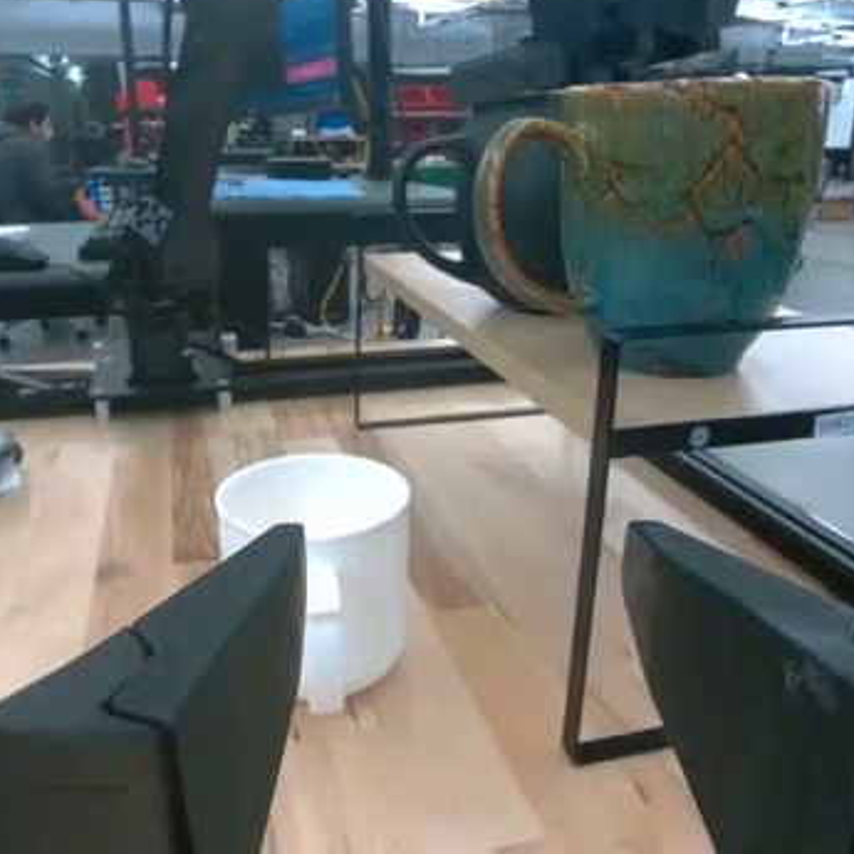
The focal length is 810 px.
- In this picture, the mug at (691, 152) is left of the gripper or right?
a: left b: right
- b: right
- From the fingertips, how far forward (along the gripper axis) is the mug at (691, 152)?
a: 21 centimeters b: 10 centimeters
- a: 21 centimeters
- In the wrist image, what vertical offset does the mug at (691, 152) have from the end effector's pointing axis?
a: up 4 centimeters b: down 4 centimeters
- a: up 4 centimeters
